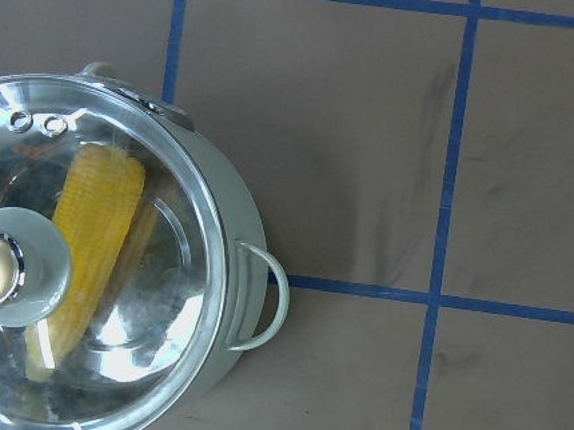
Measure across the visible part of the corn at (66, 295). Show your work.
Actual size ≈ 17.4 cm
Edges: (38, 381), (116, 148)
Size in the image = sqrt((116 - 38)^2 + (381 - 148)^2) = 246 px
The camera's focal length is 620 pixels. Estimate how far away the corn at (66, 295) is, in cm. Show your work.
Depth = focal length * actual size / size in the image = 620 * 17.4 / 246 = 43.9 cm
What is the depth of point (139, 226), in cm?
44.7
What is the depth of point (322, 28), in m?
0.507
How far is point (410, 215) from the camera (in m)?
0.511
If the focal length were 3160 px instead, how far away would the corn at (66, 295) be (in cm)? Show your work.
Depth = focal length * actual size / size in the image = 3160 * 17.4 / 246 = 223.5 cm
